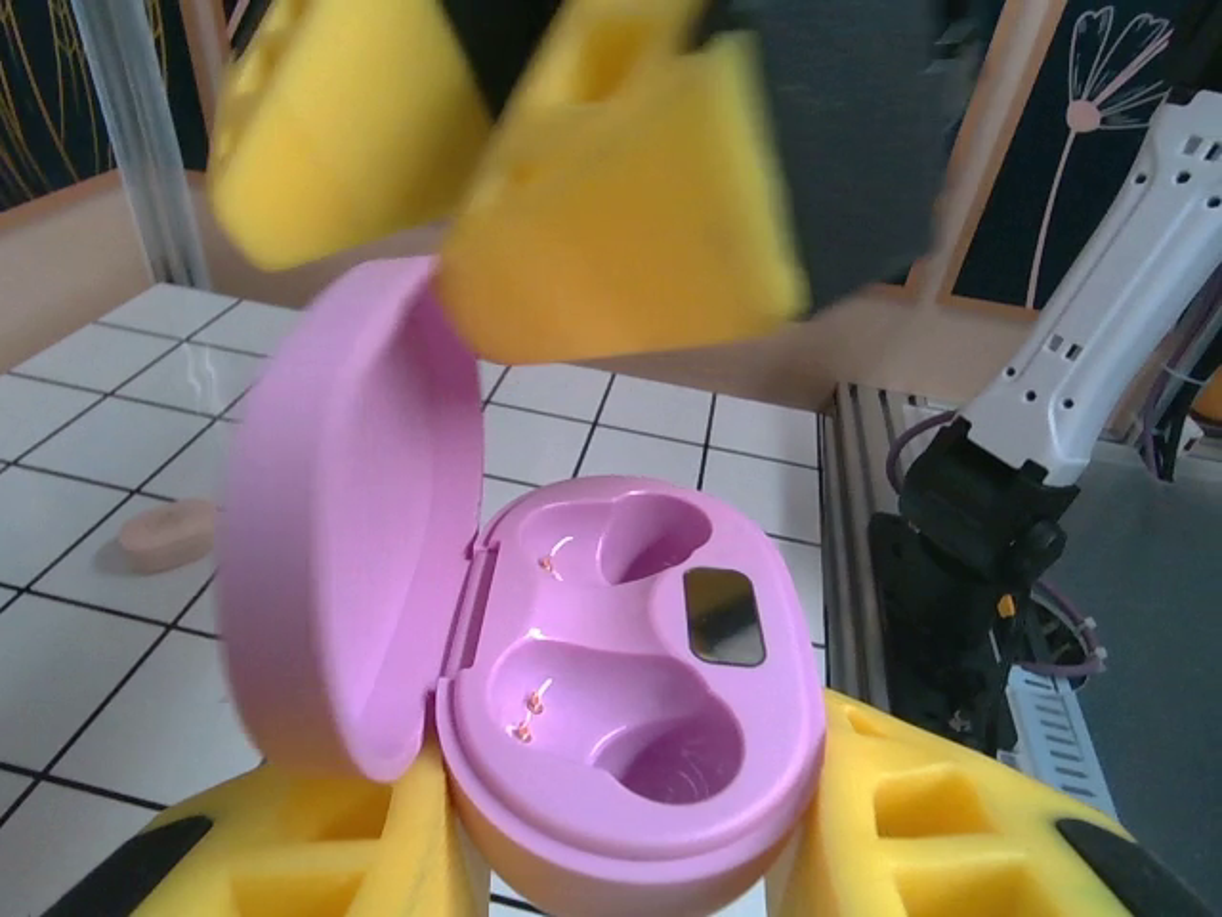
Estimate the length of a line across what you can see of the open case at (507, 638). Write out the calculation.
True span ≈ 5.6 cm
Opposite edges: (245, 424), (774, 855)
Span in pixels = √((774 - 245)² + (855 - 424)²) = 682 px
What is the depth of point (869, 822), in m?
0.062
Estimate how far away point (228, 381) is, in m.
0.667
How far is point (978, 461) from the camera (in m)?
0.427
